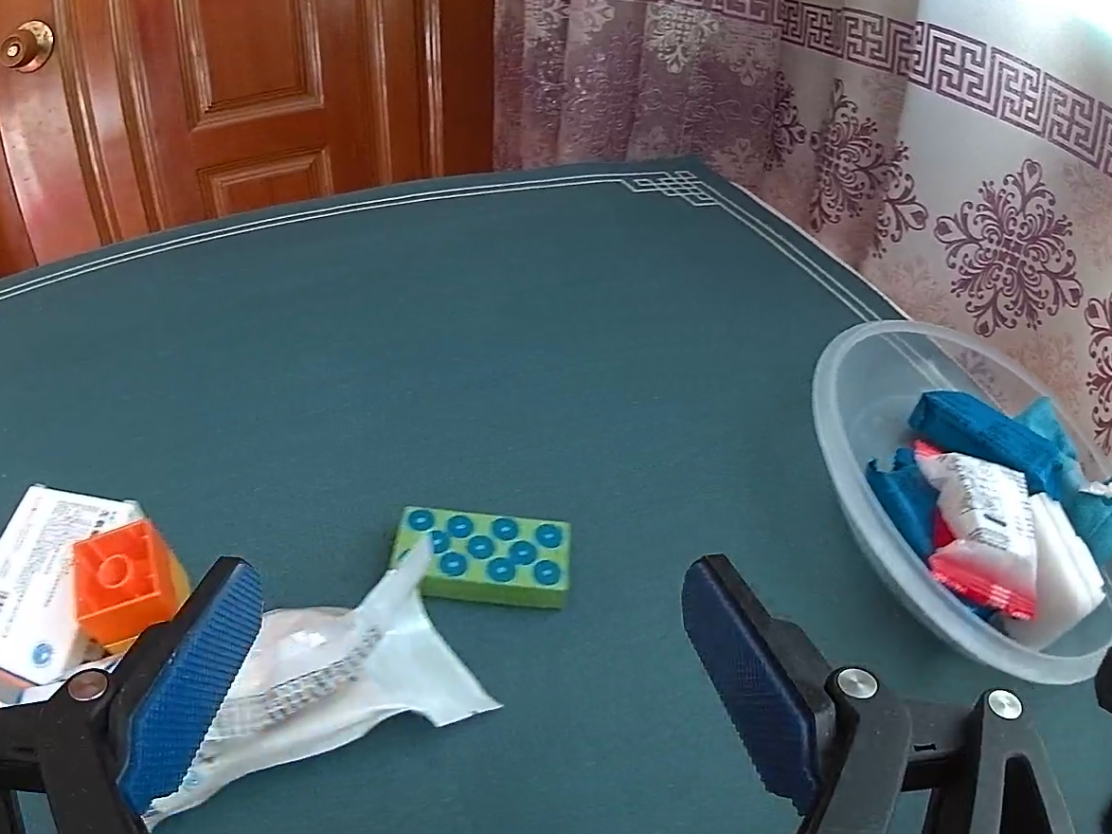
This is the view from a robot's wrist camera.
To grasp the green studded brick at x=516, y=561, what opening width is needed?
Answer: 3.1 cm
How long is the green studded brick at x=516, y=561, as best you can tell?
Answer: 6.1 cm
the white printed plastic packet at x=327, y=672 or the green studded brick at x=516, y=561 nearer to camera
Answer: the white printed plastic packet
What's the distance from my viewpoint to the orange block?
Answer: 15.4 cm
